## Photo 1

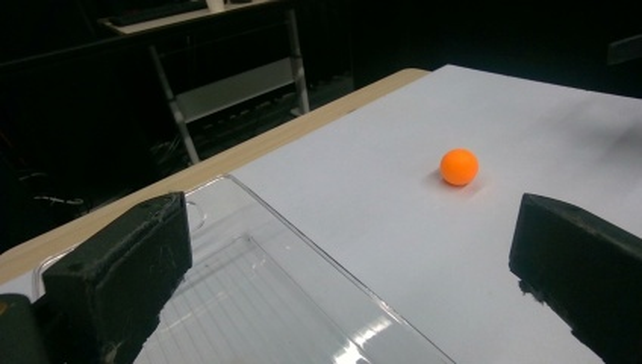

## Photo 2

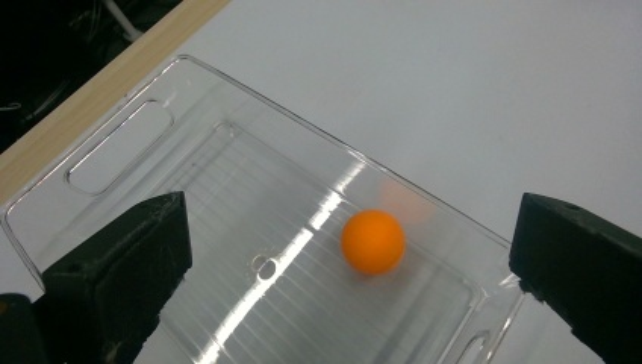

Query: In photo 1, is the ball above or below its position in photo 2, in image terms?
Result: above
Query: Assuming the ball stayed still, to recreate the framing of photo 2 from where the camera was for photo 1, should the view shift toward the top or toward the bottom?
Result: toward the top
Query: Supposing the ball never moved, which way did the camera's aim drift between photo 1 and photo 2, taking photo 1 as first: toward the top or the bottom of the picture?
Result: the top
